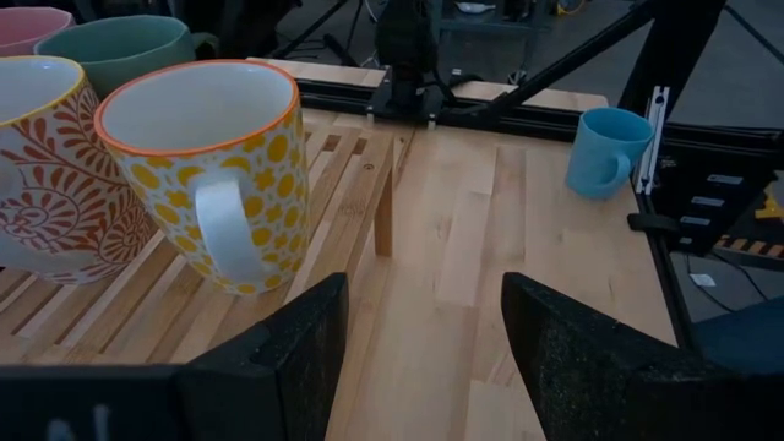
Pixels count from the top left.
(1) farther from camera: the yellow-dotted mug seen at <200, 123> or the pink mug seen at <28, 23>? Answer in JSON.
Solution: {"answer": "pink mug"}
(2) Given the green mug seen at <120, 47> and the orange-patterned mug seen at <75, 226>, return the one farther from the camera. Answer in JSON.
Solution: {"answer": "green mug"}
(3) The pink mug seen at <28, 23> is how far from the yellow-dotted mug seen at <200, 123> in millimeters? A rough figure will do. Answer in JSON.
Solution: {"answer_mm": 203}
